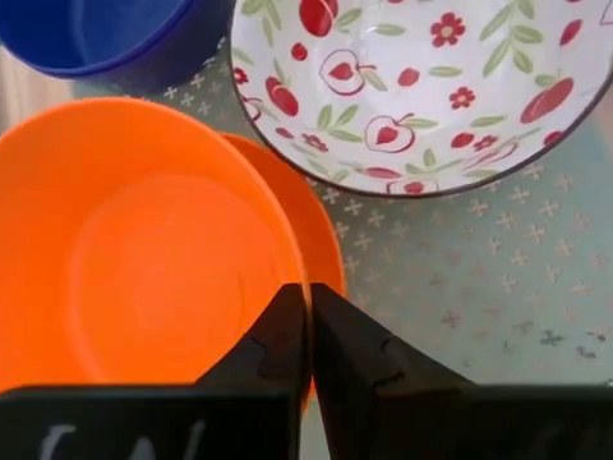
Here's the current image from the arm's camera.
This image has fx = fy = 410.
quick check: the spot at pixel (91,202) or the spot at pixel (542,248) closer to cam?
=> spot at pixel (91,202)
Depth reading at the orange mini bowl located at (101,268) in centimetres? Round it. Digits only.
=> 14
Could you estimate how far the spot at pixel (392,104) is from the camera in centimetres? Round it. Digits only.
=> 18
